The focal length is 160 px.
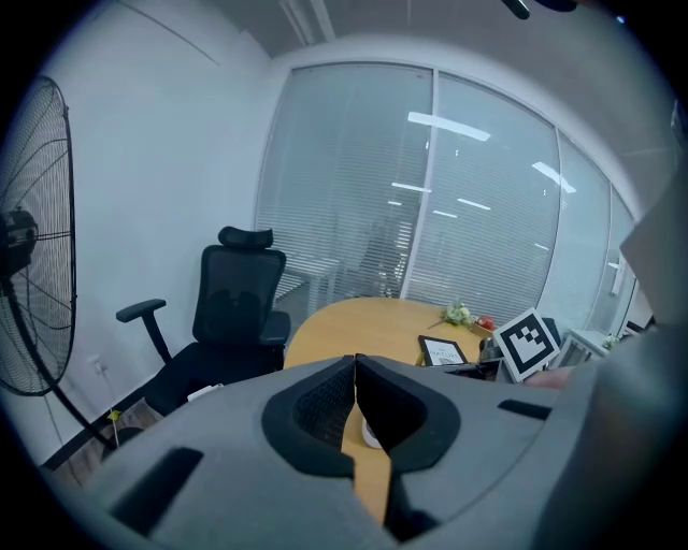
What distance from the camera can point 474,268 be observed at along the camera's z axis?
0.813 meters

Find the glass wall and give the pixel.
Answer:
(355, 184)

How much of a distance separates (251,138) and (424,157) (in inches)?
43.41

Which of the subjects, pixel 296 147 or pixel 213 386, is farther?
pixel 296 147

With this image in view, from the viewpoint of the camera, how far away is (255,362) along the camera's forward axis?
641mm

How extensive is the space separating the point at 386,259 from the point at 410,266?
0.461 feet

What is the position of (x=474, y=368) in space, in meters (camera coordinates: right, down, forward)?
(0.149, 0.111, 0.147)

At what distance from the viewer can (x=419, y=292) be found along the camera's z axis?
90.3 cm

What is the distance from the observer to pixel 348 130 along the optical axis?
78.1 centimetres

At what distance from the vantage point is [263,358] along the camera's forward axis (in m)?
0.681

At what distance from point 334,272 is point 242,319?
584 millimetres

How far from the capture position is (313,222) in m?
0.940

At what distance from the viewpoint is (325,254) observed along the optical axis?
38.27 inches

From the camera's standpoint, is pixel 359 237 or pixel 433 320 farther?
pixel 359 237

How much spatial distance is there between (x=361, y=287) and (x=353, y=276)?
84 millimetres

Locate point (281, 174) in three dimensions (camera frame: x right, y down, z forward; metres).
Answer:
(-0.428, -0.649, 0.903)

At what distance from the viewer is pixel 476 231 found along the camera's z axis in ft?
2.527
